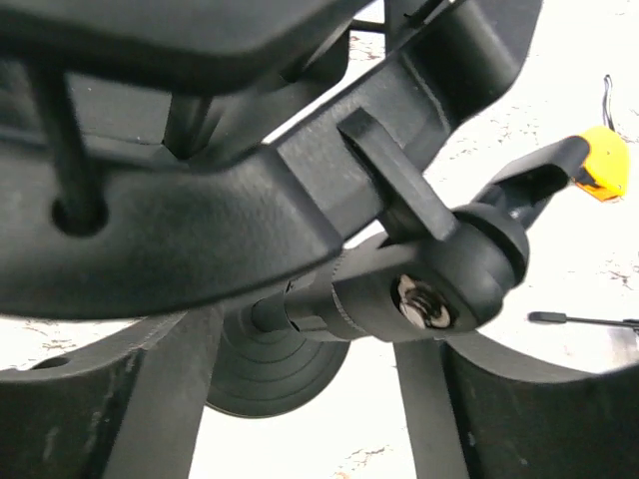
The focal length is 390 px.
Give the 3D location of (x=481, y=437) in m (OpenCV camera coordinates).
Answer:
(0.027, 0.032, 0.065)

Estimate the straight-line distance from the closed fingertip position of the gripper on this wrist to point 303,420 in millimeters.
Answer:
111

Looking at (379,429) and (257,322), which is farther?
(379,429)

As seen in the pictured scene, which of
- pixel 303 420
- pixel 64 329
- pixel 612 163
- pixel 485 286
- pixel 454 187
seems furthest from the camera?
pixel 612 163

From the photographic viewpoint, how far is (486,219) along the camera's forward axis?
0.194ft

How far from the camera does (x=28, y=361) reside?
18.7 cm

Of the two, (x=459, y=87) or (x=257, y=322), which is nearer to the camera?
(x=459, y=87)

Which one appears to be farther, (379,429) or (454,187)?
(454,187)

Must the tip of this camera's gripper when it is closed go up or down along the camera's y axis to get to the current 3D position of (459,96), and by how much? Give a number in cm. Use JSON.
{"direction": "up", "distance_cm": 4.2}

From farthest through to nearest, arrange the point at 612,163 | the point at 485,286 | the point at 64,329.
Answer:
the point at 612,163 → the point at 64,329 → the point at 485,286

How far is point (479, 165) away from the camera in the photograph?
307 millimetres

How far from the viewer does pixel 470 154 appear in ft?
1.006

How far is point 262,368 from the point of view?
0.703 ft

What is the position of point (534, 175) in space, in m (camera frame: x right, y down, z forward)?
(0.034, -0.011, 0.062)

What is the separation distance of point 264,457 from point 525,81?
1.195 ft

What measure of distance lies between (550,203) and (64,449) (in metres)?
0.357

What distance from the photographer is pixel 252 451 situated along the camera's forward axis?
21.1 cm

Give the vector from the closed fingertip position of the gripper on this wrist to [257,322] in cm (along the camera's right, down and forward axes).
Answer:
(-2.9, 2.4, 6.4)

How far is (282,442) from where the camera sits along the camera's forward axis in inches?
8.55

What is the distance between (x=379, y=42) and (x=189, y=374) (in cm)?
28.2

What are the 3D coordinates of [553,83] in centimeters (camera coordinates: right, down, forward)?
(21.5, -14.9, 35.9)

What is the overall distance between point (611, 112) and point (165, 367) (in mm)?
447

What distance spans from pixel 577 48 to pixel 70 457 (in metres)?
0.490

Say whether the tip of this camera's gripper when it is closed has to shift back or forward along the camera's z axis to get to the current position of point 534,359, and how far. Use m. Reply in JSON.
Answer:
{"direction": "back", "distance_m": 0.070}

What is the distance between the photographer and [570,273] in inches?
12.39

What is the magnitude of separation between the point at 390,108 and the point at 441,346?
53mm

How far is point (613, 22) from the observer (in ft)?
1.349
